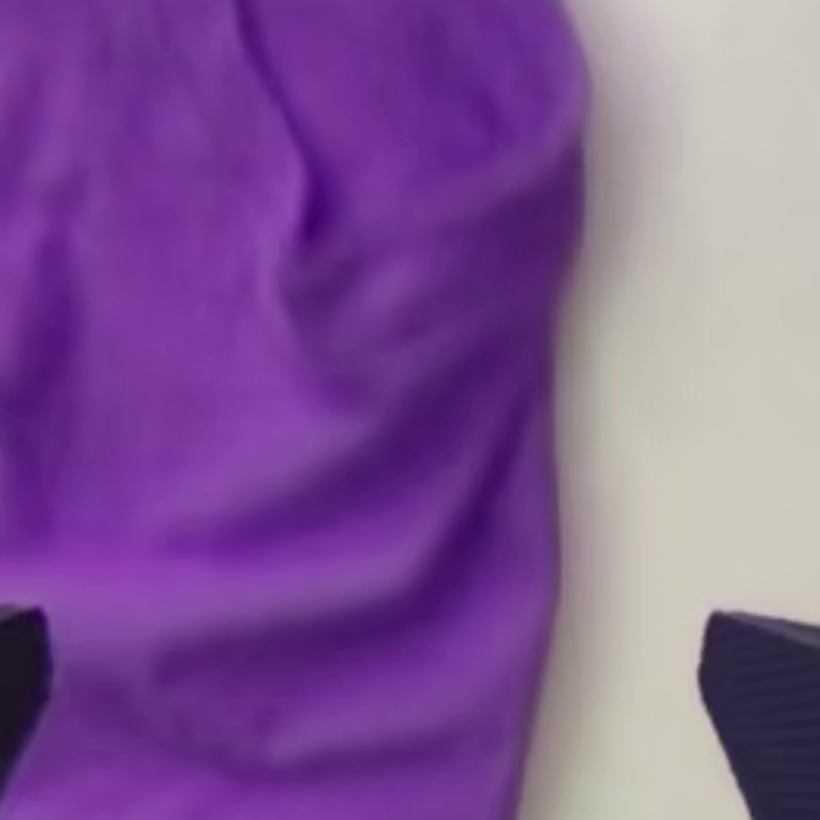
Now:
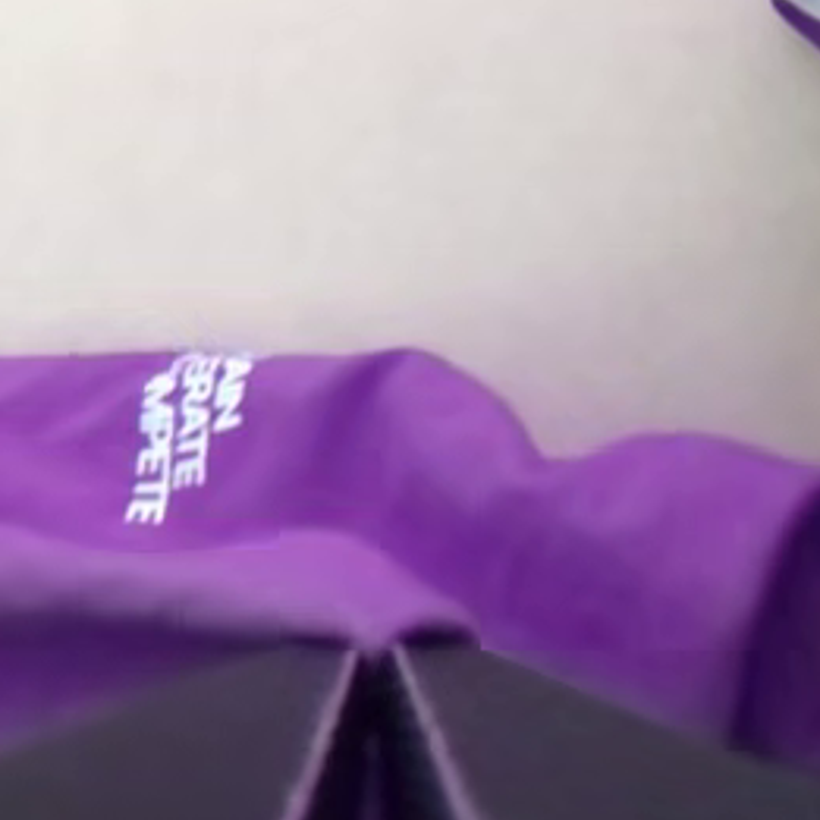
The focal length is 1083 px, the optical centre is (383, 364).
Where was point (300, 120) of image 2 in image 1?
out of view
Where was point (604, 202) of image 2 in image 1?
out of view
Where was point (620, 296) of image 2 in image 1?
out of view
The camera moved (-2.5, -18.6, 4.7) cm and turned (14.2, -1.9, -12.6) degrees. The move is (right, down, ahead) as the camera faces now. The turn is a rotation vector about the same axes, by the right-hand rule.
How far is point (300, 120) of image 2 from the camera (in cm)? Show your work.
In image 1: out of view, so can't triangulate
Depth by eye ≈ 23.2 cm
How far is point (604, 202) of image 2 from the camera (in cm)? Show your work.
In image 1: out of view, so can't triangulate
Depth by eye ≈ 20.8 cm
